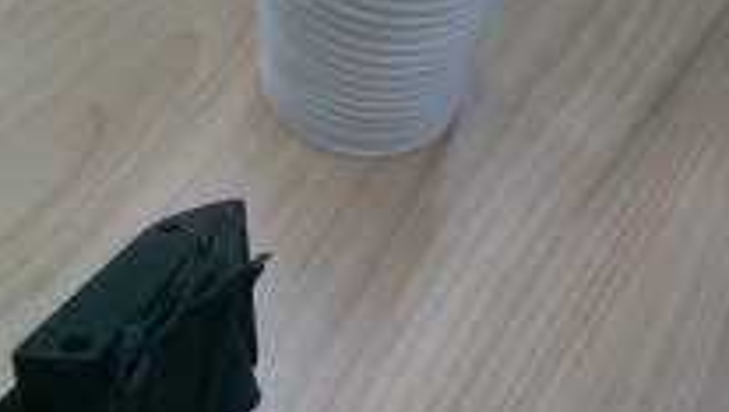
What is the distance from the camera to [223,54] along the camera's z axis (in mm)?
278

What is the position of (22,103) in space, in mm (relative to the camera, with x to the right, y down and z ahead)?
(-107, -32, 259)

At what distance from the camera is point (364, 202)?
25.4 centimetres

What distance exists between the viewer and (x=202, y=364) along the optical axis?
85 millimetres

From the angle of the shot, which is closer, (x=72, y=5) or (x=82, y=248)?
(x=82, y=248)

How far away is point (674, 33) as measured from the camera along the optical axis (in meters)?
0.31

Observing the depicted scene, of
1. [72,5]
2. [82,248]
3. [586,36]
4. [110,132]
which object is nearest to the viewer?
[82,248]

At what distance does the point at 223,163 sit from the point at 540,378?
12.2 centimetres

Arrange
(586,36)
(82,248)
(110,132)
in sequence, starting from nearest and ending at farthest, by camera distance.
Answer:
(82,248) < (110,132) < (586,36)

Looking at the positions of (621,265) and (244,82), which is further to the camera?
(244,82)

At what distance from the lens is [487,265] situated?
24.7 cm

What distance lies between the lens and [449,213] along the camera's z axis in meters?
0.26

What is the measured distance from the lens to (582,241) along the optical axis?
255 mm

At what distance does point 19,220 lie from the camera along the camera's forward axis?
238 millimetres

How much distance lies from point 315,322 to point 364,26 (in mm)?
87

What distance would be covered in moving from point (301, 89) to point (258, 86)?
3.2cm

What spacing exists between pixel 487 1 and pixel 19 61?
0.16 meters

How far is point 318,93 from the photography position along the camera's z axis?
24.1 cm

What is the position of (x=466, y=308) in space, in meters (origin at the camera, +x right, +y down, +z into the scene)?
(0.033, 0.032, 0.238)

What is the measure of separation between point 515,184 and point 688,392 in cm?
9.0

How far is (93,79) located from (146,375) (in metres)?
0.21

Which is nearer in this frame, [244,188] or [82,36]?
[244,188]

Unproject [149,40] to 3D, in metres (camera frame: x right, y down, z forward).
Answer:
(-0.073, -0.057, 0.278)
